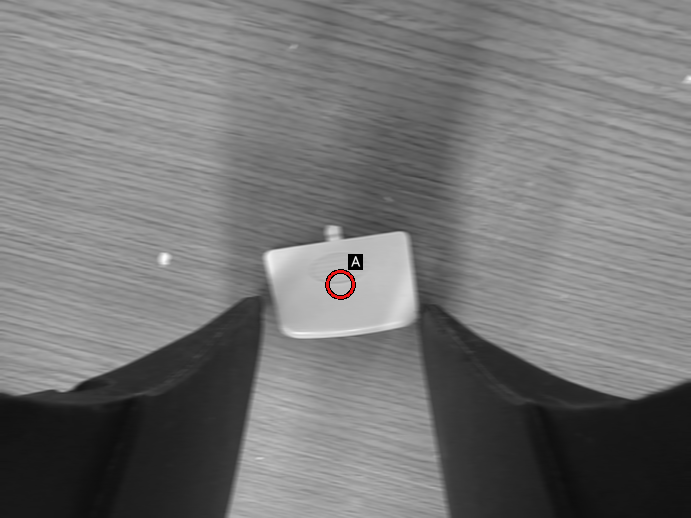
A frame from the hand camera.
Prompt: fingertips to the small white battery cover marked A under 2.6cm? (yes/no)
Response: yes

